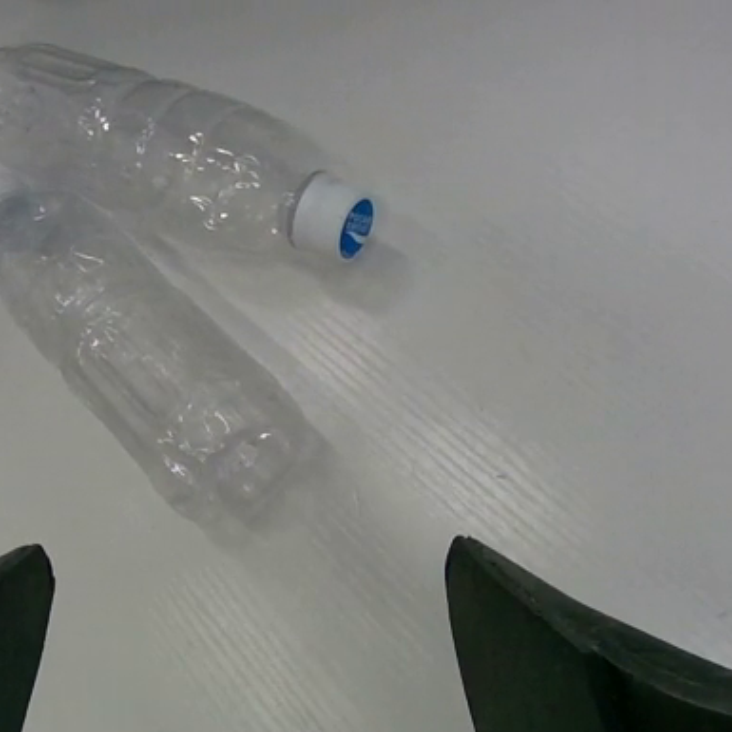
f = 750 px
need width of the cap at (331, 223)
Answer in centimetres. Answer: 3 centimetres
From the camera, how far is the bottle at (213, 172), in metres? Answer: 0.31 metres
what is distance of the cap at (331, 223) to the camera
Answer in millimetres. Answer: 289 millimetres
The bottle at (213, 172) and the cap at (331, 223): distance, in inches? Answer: 2 inches
